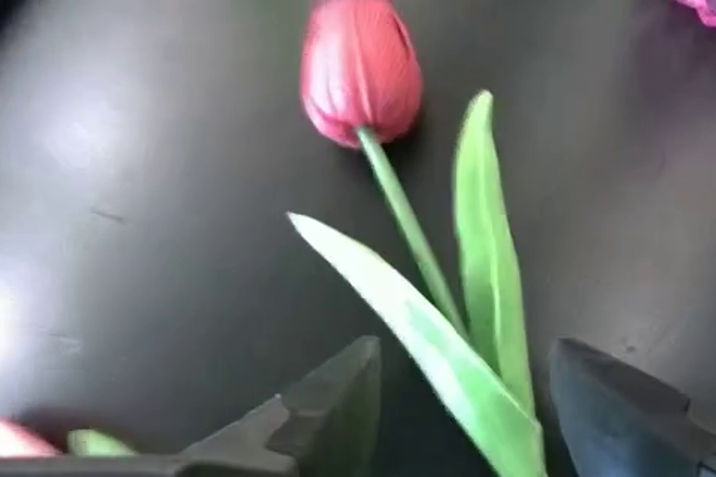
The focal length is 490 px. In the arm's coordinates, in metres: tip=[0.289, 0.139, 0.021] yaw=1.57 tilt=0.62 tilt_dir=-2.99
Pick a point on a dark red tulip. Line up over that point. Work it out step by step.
Dark red tulip: at (364, 73)
Going straight down, the gripper lands at: (470, 360)
Offset right in the picture ≈ -0.026 m
Offset up in the picture ≈ 0.074 m
Picture right, in the arm's axes = (cos(yaw), sin(yaw)) = (cos(1.57), sin(1.57)) = (0.001, 1.000)
Picture up, in the arm's axes = (-sin(yaw), cos(yaw)) = (-1.000, 0.001)
Move = offset right × picture right + offset up × picture up = -0.026 × (0.001, 1.000) + 0.074 × (-1.000, 0.001) = (-0.074, -0.026) m
Target = tip + move = (0.289, 0.139) + (-0.074, -0.026) = (0.215, 0.113) m
Distance to move = √((-0.074)² + (-0.026)²) = 0.078 m
Lined up before the move (within 0.02 m)? 0.078 ≥ 0.02, so no
